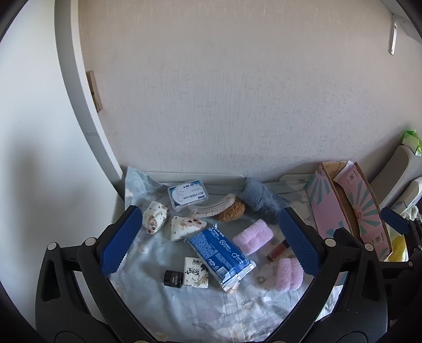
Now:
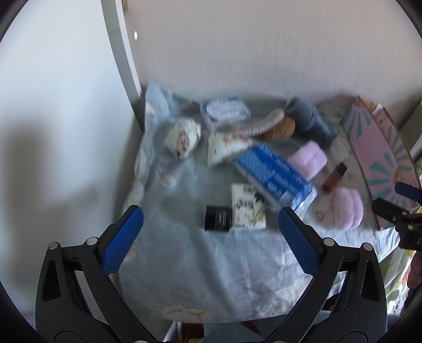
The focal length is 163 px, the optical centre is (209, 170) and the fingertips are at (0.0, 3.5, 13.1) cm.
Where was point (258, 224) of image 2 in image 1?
[202, 285]
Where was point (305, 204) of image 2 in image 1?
[240, 275]
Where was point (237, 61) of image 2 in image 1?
[196, 153]
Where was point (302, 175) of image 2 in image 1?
[242, 252]
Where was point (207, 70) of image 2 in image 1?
[171, 161]
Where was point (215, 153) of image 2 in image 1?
[175, 233]
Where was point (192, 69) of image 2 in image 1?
[160, 160]
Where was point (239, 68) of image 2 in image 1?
[198, 158]
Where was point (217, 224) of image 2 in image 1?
[171, 283]
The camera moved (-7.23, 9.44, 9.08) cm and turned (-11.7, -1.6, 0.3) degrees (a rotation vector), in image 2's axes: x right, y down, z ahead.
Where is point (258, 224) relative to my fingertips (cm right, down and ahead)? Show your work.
Same point in image 1: (202, 285)
Lens distortion: too large to triangulate
Depth by eye ≈ 20.2 cm
Right of the camera ≈ 6.6 cm
Down from the camera ≈ 7.4 cm
From the fingertips = (right, down, depth) − fingertips = (6.6, 7.4, 20.2) − (0.0, 3.5, 13.1) = (6.6, 3.9, 7.1) cm
Between the fingers? no
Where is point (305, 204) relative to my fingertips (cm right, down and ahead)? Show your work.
Same point in image 1: (240, 275)
Lens distortion: too large to triangulate
Depth by eye ≈ 20.4 cm
Right of the camera ≈ 14.0 cm
Down from the camera ≈ 5.1 cm
From the fingertips = (right, down, depth) − fingertips = (14.0, 5.1, 20.4) − (0.0, 3.5, 13.1) = (14.0, 1.6, 7.3) cm
Between the fingers? no
